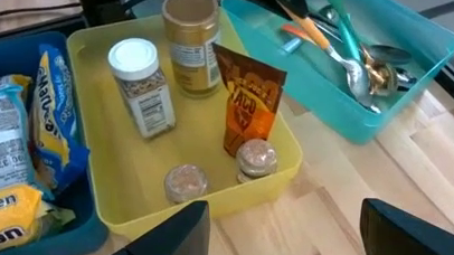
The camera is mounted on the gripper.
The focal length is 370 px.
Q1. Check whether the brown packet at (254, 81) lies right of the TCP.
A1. No.

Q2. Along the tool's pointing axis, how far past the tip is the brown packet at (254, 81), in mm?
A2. 240 mm or so.

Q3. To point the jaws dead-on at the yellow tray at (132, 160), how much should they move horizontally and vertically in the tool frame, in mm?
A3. You'd move 150 mm left and 89 mm down.

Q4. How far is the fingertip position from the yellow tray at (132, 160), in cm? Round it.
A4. My estimate: 33 cm.

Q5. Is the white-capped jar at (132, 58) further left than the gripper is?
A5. Yes.

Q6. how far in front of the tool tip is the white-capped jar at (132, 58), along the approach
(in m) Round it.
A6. That'd be 0.25 m.

